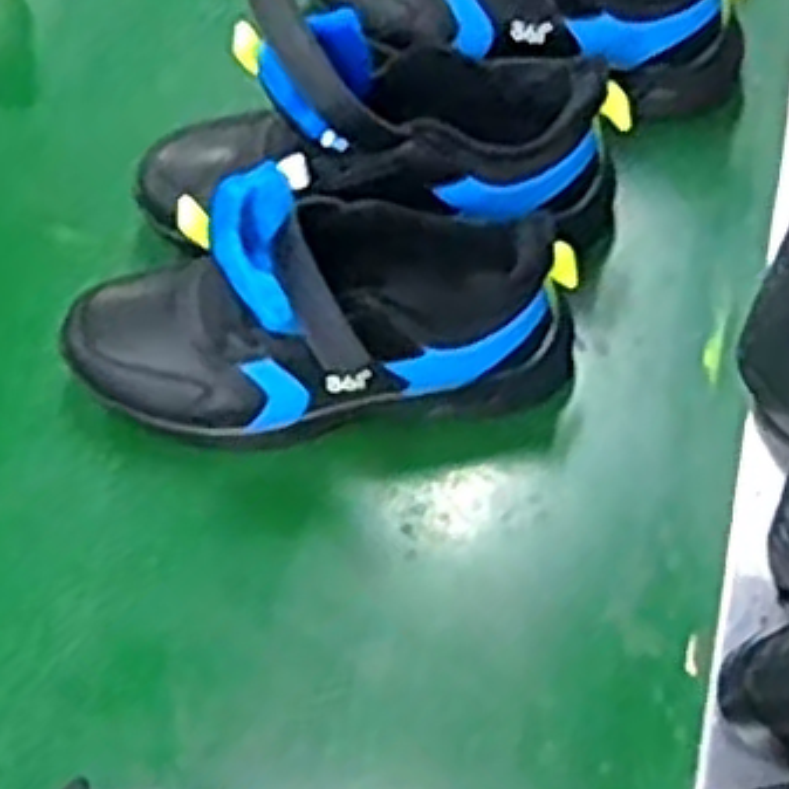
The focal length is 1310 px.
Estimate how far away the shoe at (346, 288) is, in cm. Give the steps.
Edge pixels: (62, 324), (574, 324)
Actual size across the line of sight ≈ 27.9 cm
Apparent size = 574 - 62 = 512 px
Distance from the camera = focal length · actual size / apparent size = 1310 · 27.9 / 512 = 71.4 cm
